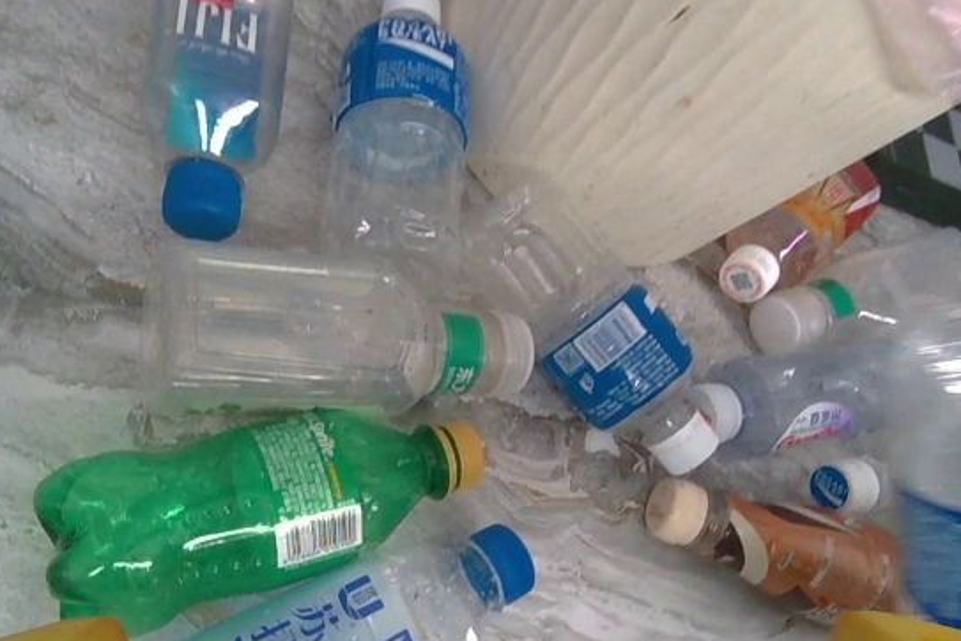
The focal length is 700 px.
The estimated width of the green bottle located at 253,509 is 5.7cm.
